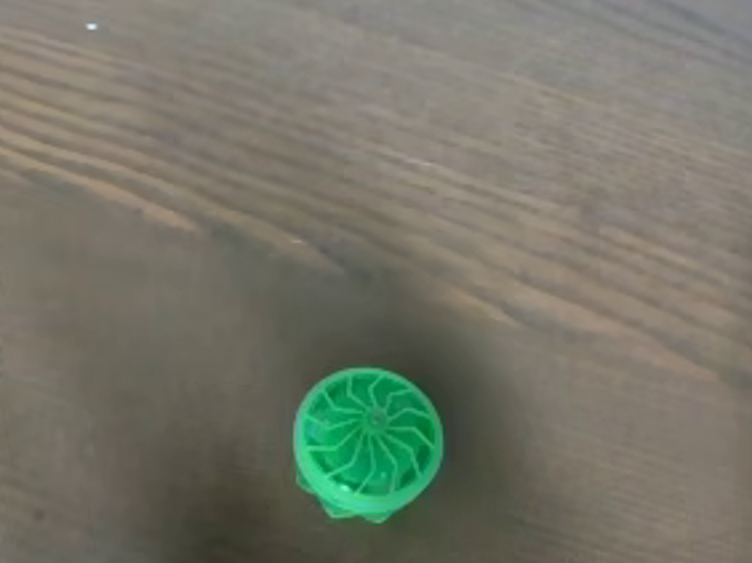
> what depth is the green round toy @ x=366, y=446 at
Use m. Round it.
about 0.29 m
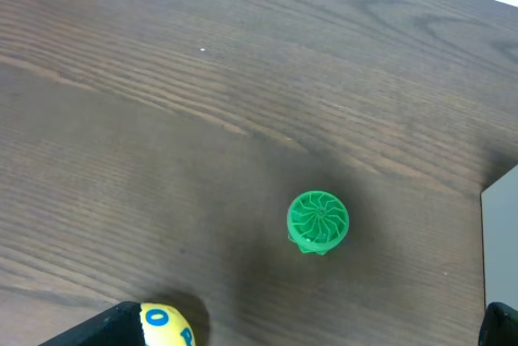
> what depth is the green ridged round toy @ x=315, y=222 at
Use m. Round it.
about 0.29 m
